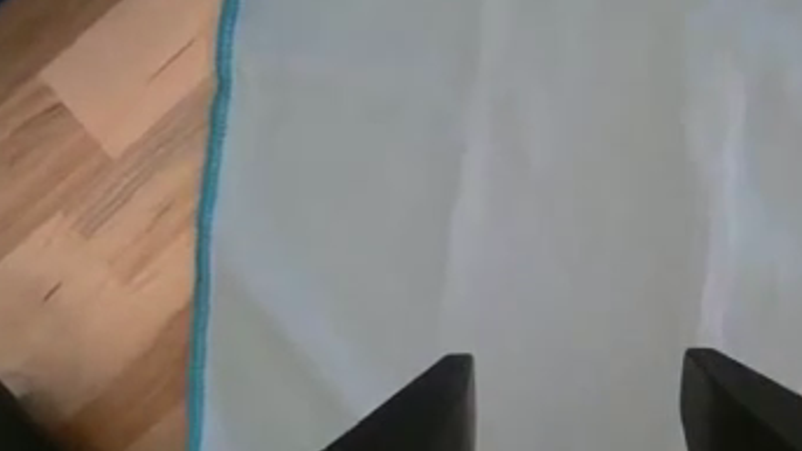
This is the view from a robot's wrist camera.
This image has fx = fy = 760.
Query: left/right distance from the fingertips to the cloth at (630, 59)
Result: 3.9 cm to the right
Query: How far does the hand have to reach forward to get level with the cloth at (630, 59)?
Result: approximately 21.1 cm
